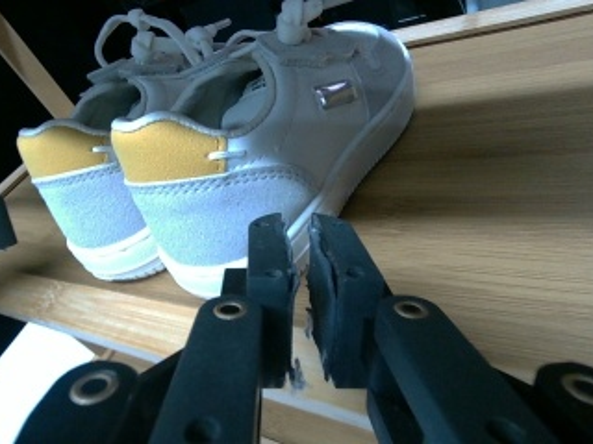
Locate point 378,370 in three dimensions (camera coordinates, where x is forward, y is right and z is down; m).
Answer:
(0.077, 0.015, 0.028)

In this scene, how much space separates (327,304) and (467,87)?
15.1cm

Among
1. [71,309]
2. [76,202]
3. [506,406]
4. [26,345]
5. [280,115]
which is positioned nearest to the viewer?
[506,406]

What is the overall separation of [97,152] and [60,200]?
2.7cm

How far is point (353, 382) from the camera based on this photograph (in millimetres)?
83

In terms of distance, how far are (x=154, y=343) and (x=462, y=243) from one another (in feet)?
0.341

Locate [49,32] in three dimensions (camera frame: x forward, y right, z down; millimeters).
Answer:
(1193, -778, -599)

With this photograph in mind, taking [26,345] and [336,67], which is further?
[26,345]

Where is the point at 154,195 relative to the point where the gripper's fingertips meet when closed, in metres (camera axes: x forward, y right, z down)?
(0.006, -0.042, -0.017)

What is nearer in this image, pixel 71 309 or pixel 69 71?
pixel 71 309

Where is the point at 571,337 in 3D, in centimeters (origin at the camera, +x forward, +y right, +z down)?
(10.3, 6.6, 2.8)

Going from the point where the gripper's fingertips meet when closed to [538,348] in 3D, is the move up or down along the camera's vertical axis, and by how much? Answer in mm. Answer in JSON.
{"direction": "down", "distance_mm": 22}

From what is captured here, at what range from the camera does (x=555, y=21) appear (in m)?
0.205

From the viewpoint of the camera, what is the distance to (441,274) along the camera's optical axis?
12.7 cm

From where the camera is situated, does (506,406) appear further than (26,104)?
No

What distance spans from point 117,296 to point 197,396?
12.8 cm

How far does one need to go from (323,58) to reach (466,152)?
0.067 meters

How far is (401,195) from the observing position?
15.7 centimetres

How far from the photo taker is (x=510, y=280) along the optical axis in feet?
0.389

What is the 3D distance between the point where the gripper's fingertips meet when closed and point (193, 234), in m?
0.034

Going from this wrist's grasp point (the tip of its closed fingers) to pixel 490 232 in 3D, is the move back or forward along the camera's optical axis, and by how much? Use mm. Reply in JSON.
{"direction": "forward", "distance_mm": 20}

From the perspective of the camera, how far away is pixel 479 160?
0.156m

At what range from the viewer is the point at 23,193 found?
28.1 centimetres

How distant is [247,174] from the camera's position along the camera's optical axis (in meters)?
0.118

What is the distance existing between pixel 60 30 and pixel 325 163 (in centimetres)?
145.8

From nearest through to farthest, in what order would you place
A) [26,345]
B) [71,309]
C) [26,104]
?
[71,309], [26,345], [26,104]

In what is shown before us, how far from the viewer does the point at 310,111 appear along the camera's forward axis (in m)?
0.134
